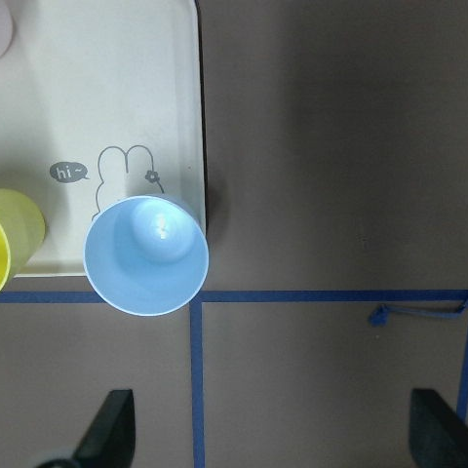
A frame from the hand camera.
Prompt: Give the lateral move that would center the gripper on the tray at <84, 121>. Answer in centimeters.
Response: 13.0 left

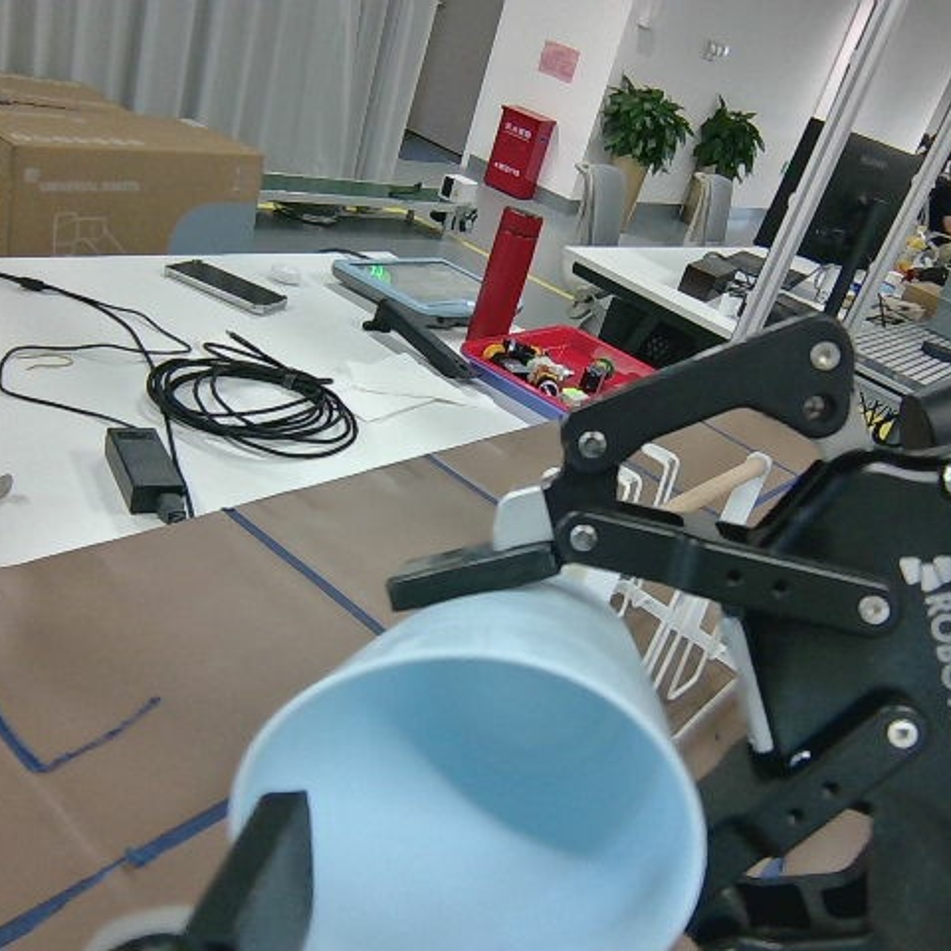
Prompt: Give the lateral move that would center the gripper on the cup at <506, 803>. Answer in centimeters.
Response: 1.8 left

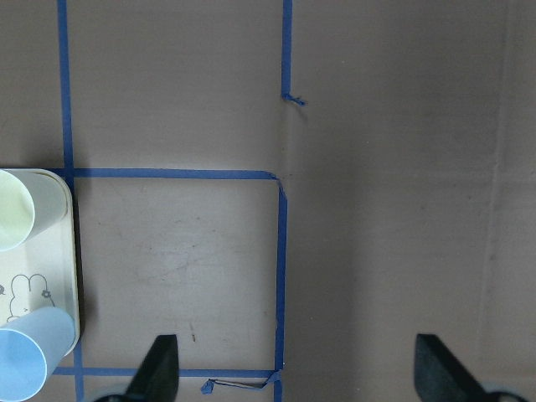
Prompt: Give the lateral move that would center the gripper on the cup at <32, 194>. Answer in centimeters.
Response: 23.4 left

